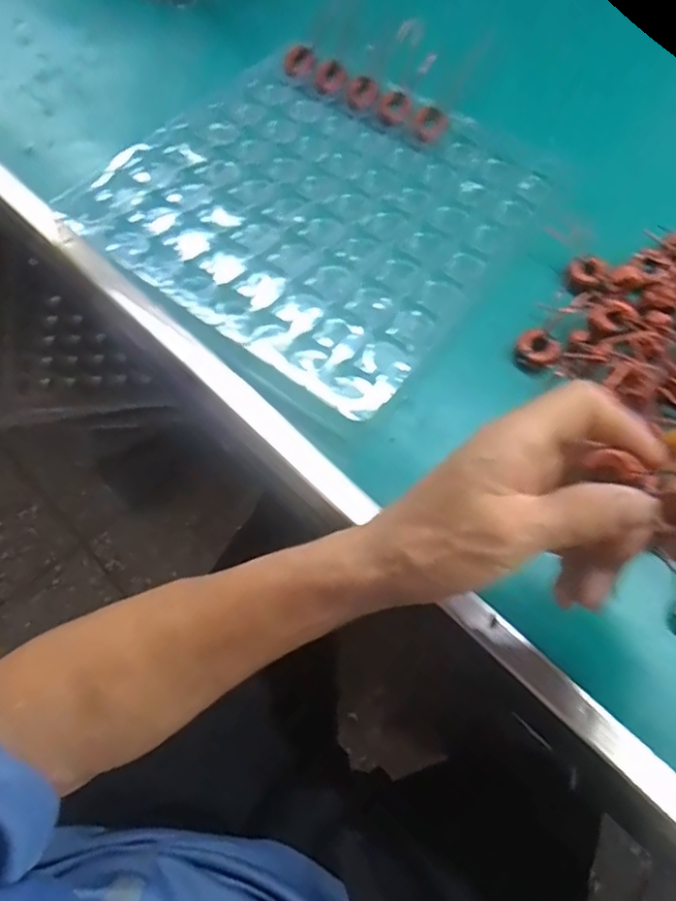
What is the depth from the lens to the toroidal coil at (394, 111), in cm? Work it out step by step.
Edge pixels: (394, 91), (394, 126)
True size across the view ≈ 2.9 cm
Size in the image = 126 - 91 = 35 px
Focal length ≈ 600 px
Distance = focal length * true size / size in the image = 600 * 2.9 / 35 = 49.7 cm
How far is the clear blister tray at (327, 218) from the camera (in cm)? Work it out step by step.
Edge pixels: (125, 148), (429, 357)
True size across the view ≈ 28.1 cm
Size in the image = sqrt((429 - 125)^2 + (357 - 148)^2) = 369 px
Distance = focal length * true size / size in the image = 600 * 28.1 / 369 = 45.7 cm
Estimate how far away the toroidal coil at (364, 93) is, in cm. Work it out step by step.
Edge pixels: (362, 75), (362, 110)
True size across the view ≈ 3.0 cm
Size in the image = 110 - 75 = 35 px
Distance = focal length * true size / size in the image = 600 * 3.0 / 35 = 51.4 cm
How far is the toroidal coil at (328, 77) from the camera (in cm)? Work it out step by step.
Edge pixels: (330, 60), (330, 95)
True size across the view ≈ 3.0 cm
Size in the image = 95 - 60 = 35 px
Distance = focal length * true size / size in the image = 600 * 3.0 / 35 = 51.4 cm
